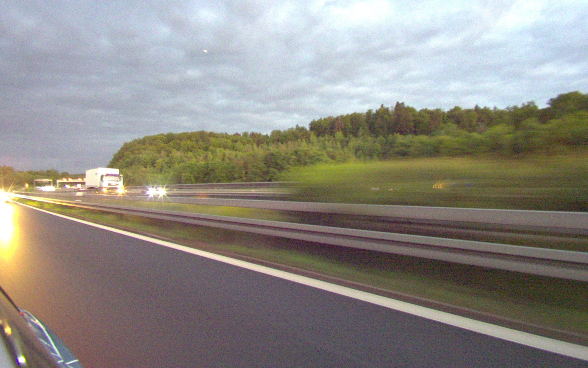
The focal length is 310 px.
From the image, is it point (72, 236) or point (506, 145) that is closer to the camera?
point (72, 236)

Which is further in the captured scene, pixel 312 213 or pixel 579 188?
pixel 312 213

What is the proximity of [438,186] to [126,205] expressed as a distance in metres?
12.9

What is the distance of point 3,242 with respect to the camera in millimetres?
8725

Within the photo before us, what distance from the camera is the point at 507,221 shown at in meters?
3.93

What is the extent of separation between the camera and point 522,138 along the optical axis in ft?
169

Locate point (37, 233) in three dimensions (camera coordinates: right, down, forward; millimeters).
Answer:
(-8720, 1683, 10571)

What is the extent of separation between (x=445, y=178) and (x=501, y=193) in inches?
32.5

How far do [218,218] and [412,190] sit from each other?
16.1 feet

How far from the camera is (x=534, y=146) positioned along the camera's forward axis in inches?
1903

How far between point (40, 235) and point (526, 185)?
1309cm

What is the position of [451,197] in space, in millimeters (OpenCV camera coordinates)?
(2820, 253, 5310)

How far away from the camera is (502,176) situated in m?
5.01

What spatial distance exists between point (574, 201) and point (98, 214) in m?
18.4

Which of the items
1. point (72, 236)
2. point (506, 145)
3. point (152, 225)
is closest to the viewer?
point (72, 236)

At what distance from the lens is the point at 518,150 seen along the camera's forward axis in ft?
182

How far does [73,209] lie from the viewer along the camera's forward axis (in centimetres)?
2063

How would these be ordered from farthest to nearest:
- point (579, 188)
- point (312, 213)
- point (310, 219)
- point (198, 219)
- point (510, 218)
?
point (198, 219), point (310, 219), point (312, 213), point (579, 188), point (510, 218)

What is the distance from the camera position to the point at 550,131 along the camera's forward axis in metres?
47.5

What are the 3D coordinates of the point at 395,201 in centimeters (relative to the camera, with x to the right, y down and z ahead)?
(180, 30, 522)

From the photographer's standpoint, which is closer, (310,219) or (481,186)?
(481,186)

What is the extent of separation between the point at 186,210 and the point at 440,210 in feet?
25.3

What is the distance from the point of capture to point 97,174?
44.8m
